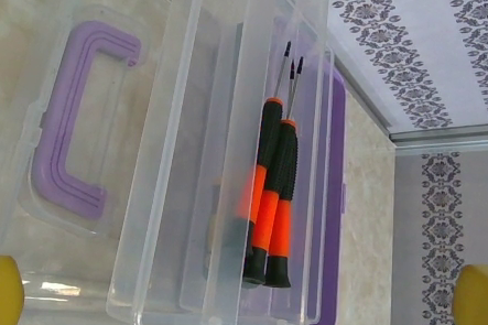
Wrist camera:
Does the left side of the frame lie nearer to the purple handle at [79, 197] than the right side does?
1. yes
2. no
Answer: 1
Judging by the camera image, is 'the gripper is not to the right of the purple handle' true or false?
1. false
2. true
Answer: 1
